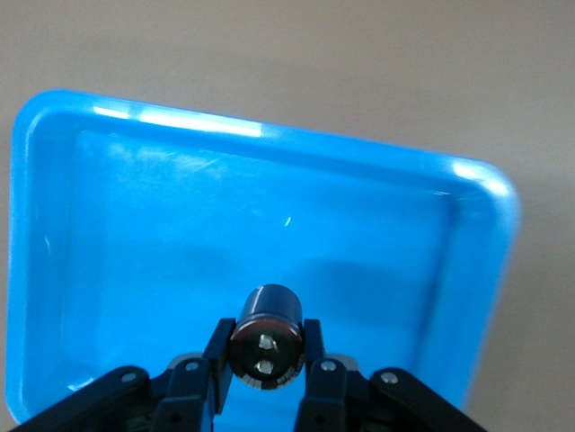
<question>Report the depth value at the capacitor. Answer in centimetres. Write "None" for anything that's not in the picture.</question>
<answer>14.1 centimetres</answer>
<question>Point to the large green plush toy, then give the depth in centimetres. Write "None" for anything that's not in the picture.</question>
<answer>None</answer>
